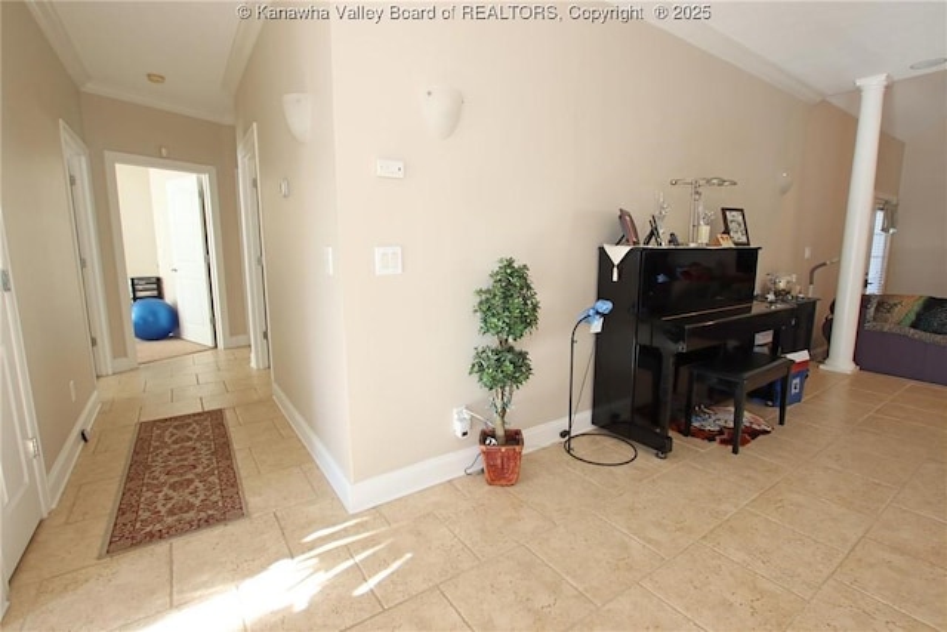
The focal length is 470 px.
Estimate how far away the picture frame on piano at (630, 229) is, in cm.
266.2
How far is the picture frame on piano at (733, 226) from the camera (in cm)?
364.5
